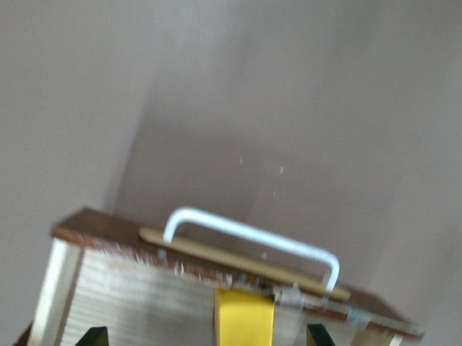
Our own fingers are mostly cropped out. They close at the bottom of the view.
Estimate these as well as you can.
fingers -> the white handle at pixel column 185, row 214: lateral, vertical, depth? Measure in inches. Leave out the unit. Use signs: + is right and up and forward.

(-1.0, +1.6, +5.0)

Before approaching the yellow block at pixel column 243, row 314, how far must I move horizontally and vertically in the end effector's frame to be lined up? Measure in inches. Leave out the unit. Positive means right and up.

(+0.9, -1.8)

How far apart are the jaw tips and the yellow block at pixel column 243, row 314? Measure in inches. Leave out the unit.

5.2

